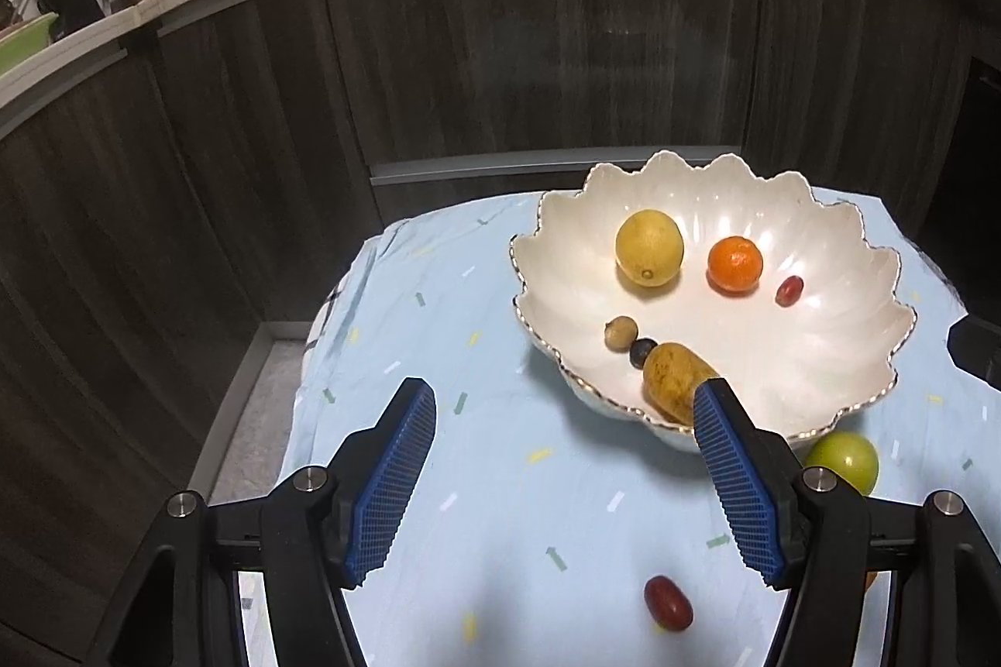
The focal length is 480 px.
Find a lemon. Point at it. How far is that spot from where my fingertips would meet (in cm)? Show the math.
Where the fingertips would meet: at (563, 388), depth ≈ 13.1 cm
Lemon: at (648, 238), depth ≈ 34.4 cm
Ahead = object depth − fingertip depth = 34.4 − 13.1 = 21.3 cm
Right of the fingertips ≈ 6.2 cm
Down from the fingertips ≈ -5.4 cm
Straight-line distance = √(ahead² + right² + down²) = √(21.3² + 6.2² + (-5.4)²) = 22.8 cm
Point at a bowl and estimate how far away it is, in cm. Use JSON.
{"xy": [803, 364], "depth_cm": 30.4}
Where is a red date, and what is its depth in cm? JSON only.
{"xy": [670, 609], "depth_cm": 18.3}
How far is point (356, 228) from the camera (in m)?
0.76
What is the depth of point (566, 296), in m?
0.35
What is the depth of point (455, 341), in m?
0.34
